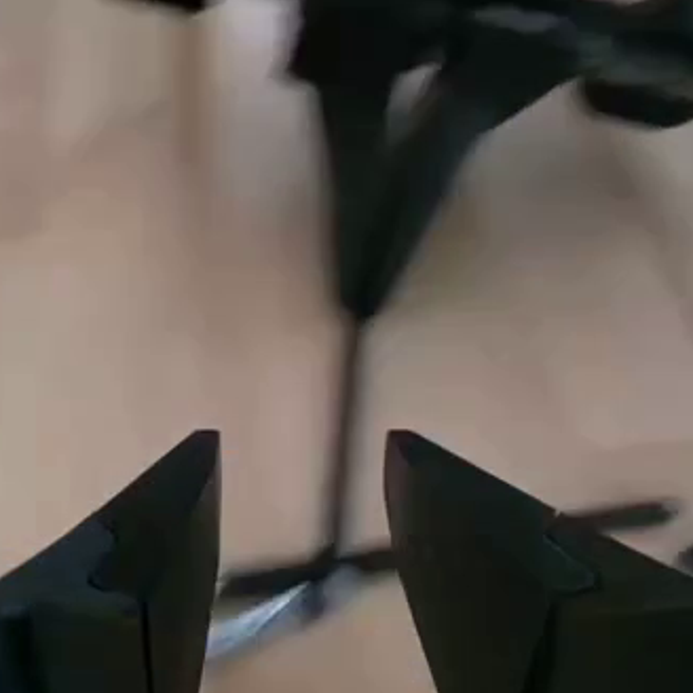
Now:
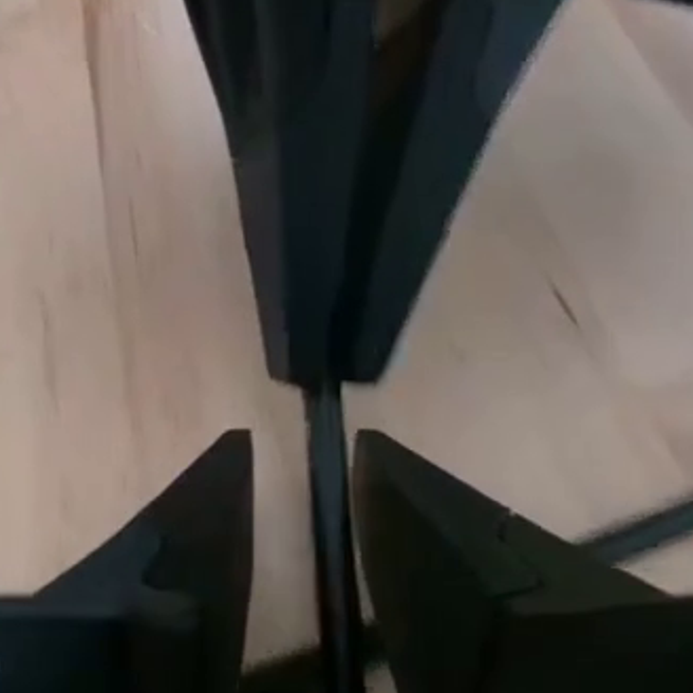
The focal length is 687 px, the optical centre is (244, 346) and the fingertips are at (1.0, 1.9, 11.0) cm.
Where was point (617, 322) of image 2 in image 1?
[572, 399]
